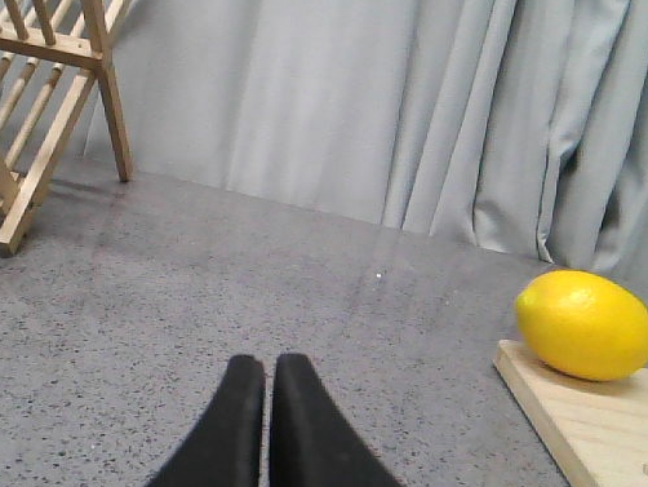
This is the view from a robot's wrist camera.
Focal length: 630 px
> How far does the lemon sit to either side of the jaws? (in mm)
187 to the right
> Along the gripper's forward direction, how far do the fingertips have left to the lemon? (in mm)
230
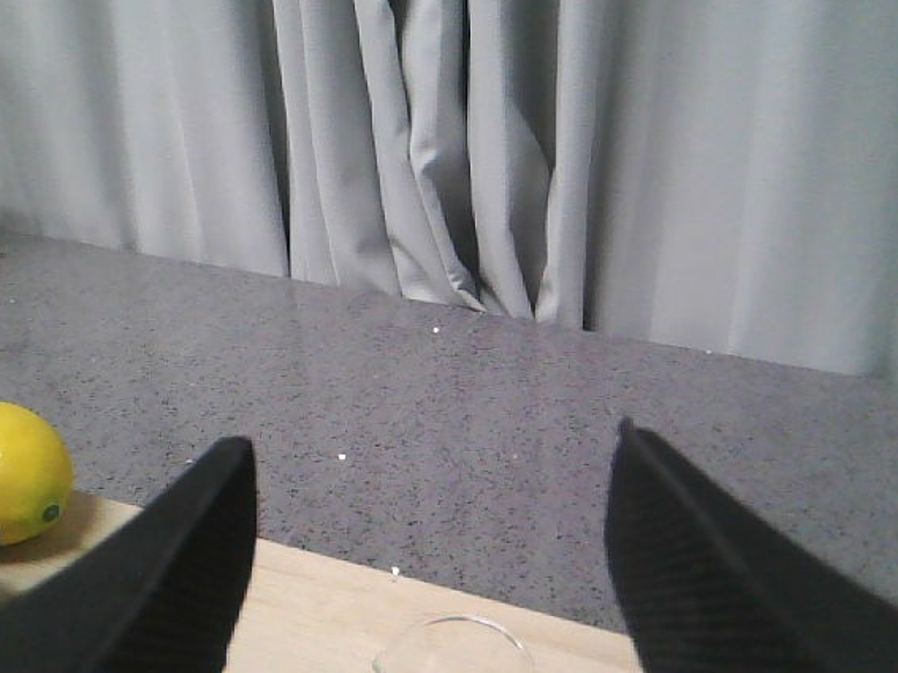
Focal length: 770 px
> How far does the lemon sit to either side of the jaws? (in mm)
197 to the left
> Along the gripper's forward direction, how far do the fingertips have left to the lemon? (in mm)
212
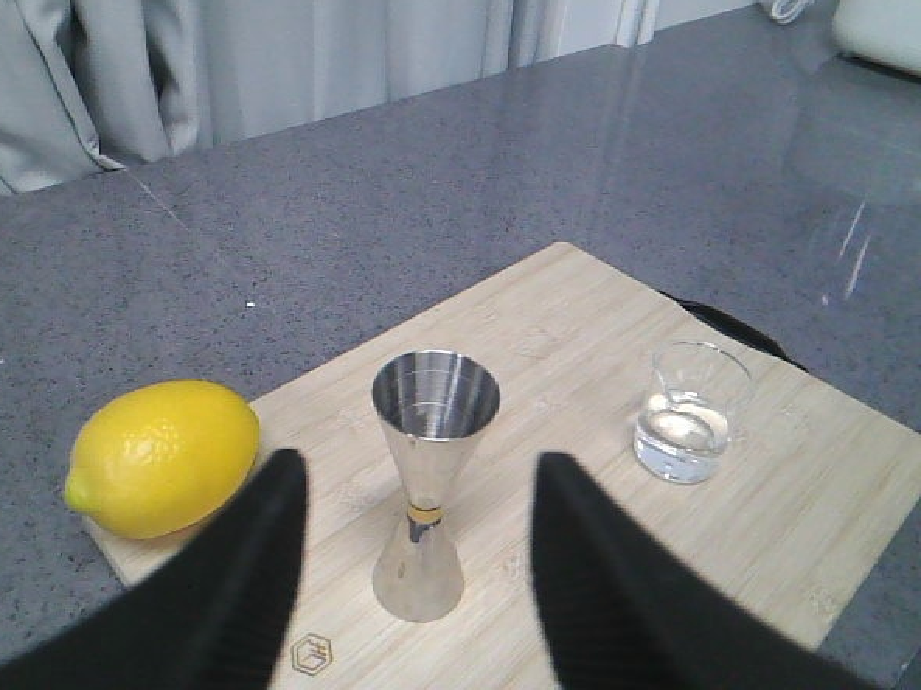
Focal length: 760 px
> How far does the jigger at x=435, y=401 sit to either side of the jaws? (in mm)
7 to the right
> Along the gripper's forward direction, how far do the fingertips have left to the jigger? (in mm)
163
